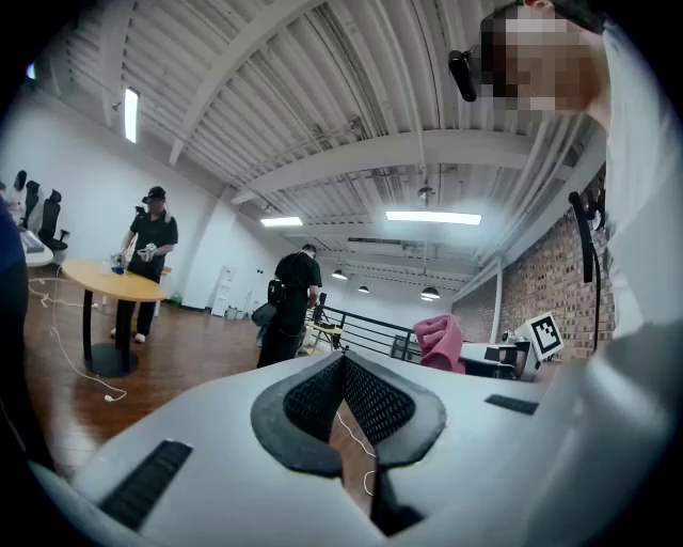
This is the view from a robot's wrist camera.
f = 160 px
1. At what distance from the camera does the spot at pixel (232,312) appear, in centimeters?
348.4 centimeters.
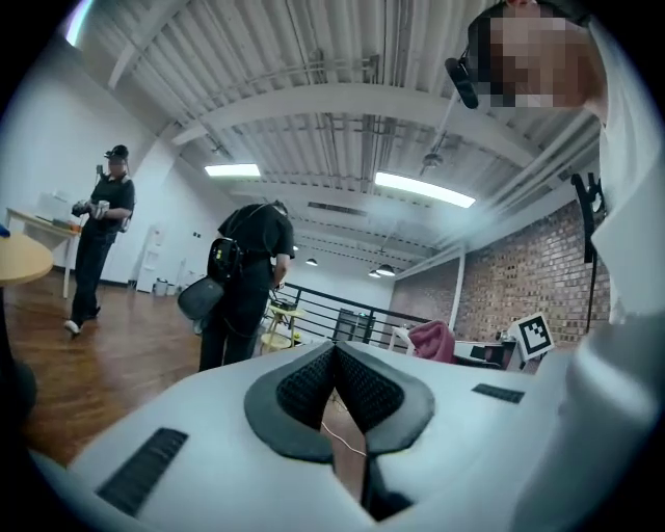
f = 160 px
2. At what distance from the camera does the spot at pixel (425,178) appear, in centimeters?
204.7 centimeters.
